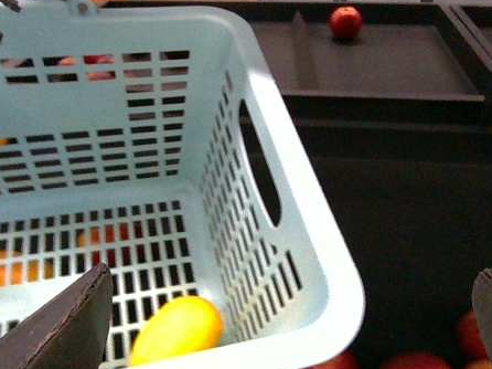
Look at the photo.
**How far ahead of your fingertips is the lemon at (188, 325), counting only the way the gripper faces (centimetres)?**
15.4 cm.

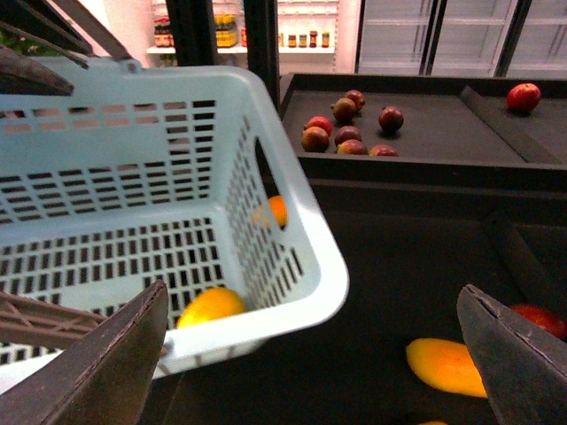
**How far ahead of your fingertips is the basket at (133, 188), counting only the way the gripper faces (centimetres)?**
31.3 cm.

